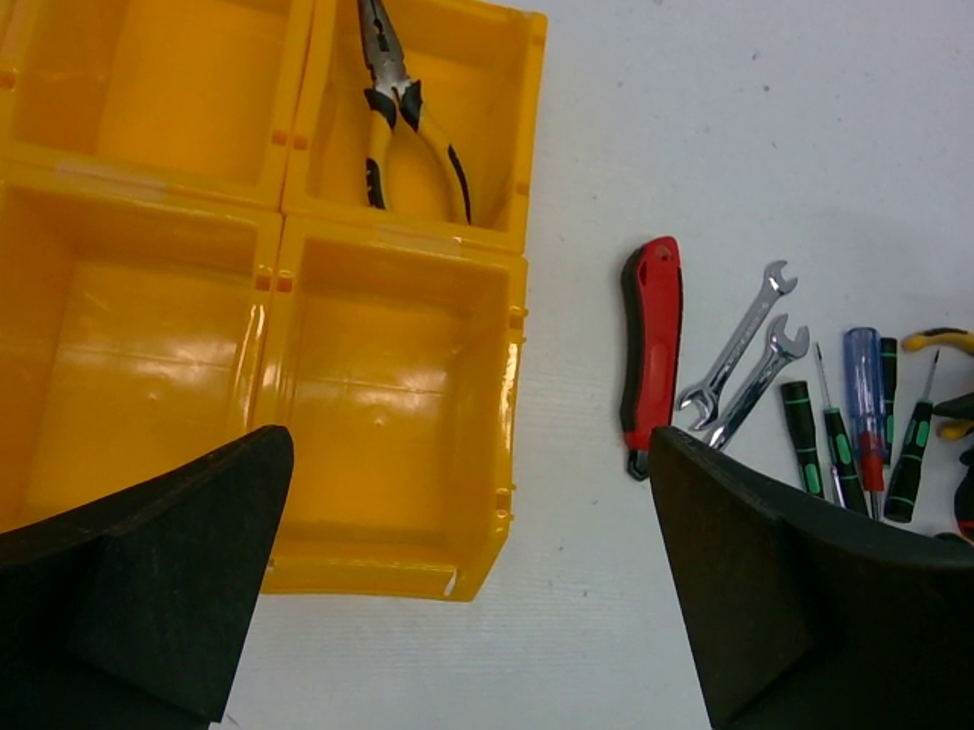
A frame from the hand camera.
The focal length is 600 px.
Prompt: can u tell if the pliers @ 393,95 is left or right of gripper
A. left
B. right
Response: A

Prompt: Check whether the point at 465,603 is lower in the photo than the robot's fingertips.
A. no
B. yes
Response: B

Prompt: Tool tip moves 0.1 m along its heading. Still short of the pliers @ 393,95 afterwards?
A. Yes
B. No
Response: A

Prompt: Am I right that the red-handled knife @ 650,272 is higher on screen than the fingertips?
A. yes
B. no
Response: A

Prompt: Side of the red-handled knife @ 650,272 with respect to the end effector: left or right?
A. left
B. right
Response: B

